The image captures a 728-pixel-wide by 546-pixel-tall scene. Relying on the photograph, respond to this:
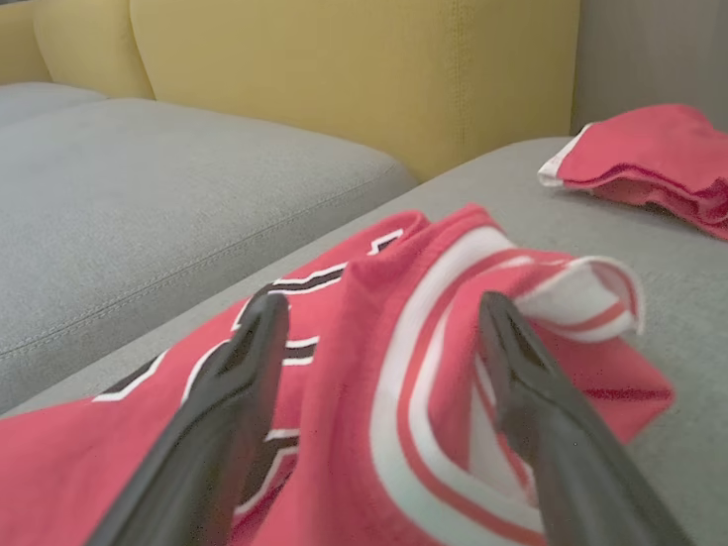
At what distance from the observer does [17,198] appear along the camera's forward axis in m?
0.627

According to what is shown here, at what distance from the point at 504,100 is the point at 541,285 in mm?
576

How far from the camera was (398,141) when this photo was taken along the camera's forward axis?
699 mm

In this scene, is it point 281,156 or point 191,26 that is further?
point 191,26

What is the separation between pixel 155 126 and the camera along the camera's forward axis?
848 millimetres

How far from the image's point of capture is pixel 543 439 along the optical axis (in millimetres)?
74

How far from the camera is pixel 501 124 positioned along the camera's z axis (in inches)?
25.79

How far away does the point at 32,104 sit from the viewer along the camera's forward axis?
1.398 metres

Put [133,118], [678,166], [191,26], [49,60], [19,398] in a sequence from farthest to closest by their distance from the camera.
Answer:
[49,60] > [191,26] > [133,118] > [19,398] > [678,166]

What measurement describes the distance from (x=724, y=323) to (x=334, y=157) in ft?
1.605

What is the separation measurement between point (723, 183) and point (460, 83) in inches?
15.46

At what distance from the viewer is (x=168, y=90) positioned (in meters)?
1.294

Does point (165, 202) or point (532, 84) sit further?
point (532, 84)

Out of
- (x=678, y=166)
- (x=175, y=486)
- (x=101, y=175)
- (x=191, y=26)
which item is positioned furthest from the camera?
(x=191, y=26)

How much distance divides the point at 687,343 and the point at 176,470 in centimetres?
23.7

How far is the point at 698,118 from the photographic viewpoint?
1.265 feet

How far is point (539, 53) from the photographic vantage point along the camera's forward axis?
656mm

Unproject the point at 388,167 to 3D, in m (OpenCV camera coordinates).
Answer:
(0.033, -0.138, 0.636)

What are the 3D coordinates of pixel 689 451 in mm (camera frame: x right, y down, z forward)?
(123, 67, 176)

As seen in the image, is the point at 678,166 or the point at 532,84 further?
the point at 532,84

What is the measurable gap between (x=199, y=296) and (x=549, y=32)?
0.577 meters

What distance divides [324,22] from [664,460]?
722mm

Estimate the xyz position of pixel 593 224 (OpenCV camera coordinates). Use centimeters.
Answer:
(15.9, -3.4, 32.9)
